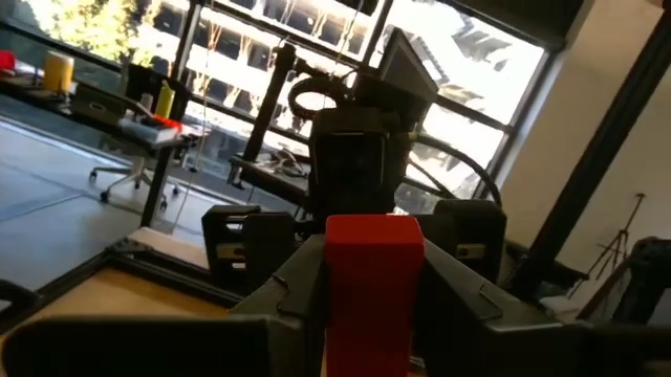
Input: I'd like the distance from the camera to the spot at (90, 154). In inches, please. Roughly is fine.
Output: 120 inches
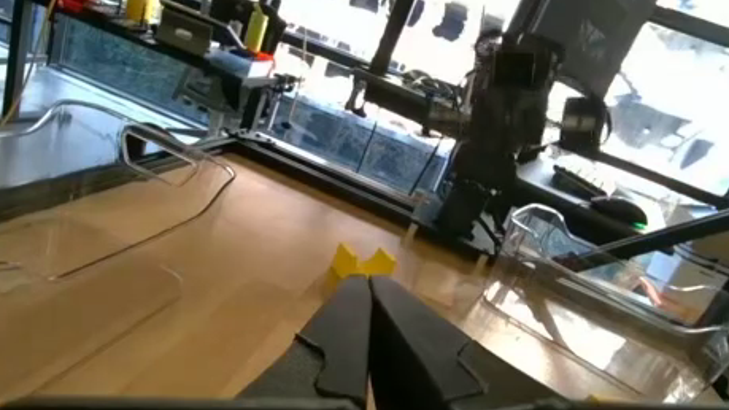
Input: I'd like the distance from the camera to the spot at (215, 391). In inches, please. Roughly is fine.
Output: 13 inches
